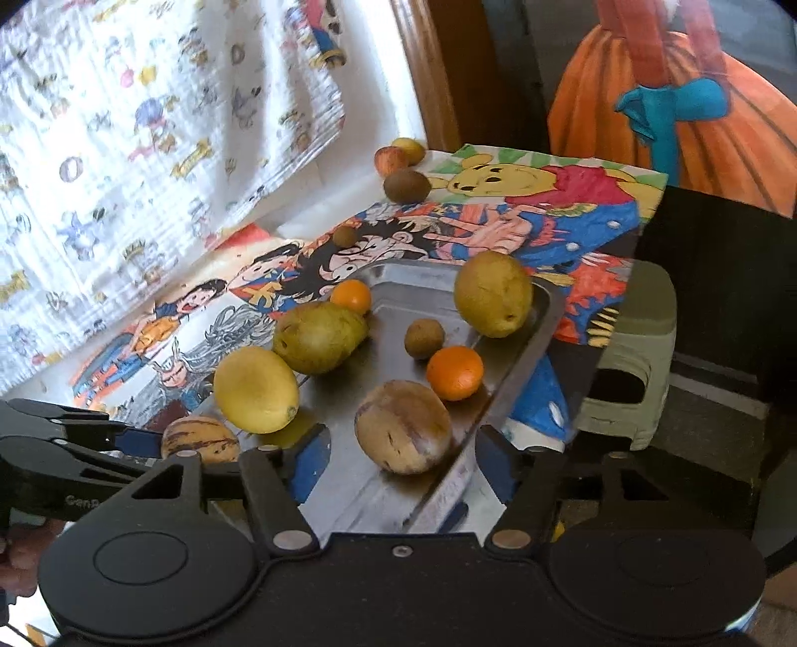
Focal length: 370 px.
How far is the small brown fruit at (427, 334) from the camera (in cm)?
23.8
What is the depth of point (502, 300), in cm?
21.7
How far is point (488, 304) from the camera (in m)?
0.220
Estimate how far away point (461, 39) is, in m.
0.538
